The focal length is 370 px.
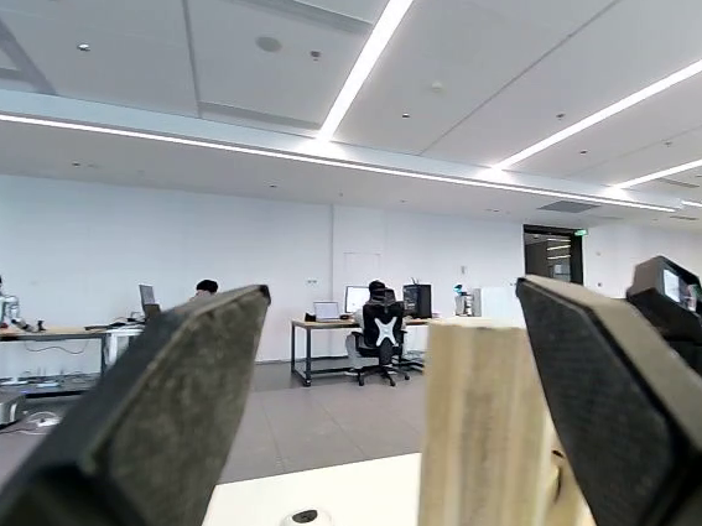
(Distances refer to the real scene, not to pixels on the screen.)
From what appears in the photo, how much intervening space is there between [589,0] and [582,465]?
2.710 m

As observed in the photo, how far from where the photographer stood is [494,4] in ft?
6.687

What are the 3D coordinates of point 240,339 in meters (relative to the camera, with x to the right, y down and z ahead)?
(-0.023, 0.016, 0.080)

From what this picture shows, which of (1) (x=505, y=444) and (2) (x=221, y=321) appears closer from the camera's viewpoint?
(2) (x=221, y=321)

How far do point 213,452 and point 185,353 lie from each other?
21 mm

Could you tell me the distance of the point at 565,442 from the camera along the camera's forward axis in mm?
72

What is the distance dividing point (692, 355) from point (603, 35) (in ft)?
9.079

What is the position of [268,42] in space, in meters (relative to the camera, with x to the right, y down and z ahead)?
(-0.485, -1.299, 2.306)

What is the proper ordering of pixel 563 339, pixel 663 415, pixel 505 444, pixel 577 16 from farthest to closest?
pixel 577 16 → pixel 505 444 → pixel 563 339 → pixel 663 415

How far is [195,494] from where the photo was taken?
0.063 meters

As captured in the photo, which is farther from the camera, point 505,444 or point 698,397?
point 505,444

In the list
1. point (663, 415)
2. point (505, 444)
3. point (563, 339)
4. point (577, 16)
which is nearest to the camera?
point (663, 415)

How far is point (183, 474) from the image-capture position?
0.061 m

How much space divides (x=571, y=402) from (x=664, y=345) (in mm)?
20

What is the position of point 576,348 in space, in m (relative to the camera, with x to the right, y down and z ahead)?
(0.042, 0.016, 0.067)

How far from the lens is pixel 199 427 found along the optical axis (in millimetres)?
65

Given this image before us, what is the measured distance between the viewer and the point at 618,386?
57mm

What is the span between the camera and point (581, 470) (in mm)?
67

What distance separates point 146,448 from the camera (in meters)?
0.054

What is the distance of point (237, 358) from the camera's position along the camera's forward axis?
78mm

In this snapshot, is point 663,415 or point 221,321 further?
point 221,321
